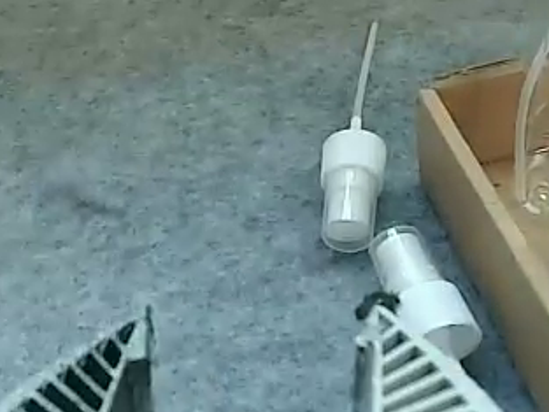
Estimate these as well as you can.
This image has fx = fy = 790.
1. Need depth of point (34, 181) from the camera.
The depth is 31.1 cm.
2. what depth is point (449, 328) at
About 22.6 cm.
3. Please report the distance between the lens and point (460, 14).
36.4 cm from the camera.
